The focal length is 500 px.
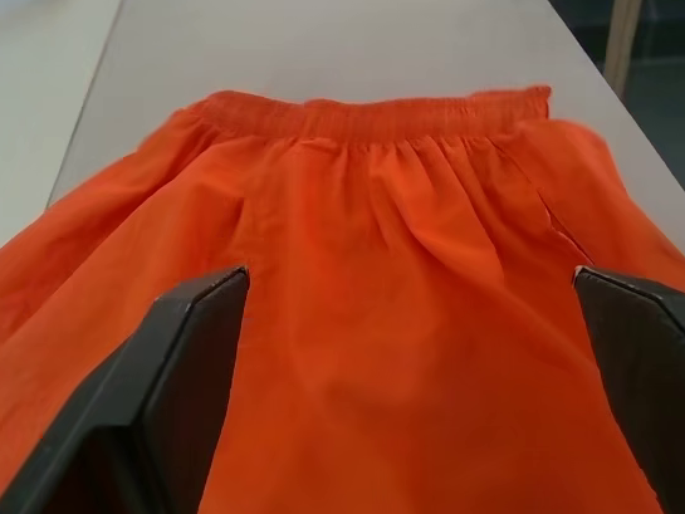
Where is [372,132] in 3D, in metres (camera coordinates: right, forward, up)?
(0.017, 0.280, 0.070)

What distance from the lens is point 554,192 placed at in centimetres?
21.9

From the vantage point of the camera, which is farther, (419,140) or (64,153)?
(64,153)

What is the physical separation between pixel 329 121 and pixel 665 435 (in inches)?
9.94

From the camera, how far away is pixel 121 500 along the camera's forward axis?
6.4cm

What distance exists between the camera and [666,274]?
184 mm

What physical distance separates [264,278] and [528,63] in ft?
0.713

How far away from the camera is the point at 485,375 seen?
7.22 inches

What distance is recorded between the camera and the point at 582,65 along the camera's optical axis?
29.8cm

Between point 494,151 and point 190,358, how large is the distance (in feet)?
0.688

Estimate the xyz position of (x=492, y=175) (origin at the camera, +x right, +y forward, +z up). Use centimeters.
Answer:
(7.3, 23.9, 4.0)

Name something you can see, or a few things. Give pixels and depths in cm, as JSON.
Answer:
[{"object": "fabric", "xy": [391, 258], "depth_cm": 22.7}]

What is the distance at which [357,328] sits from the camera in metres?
0.211

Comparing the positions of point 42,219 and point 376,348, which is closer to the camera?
point 376,348

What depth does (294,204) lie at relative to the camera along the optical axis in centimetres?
25.7

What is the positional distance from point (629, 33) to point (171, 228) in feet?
2.664

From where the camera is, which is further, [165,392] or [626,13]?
[626,13]

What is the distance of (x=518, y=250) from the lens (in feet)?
0.709
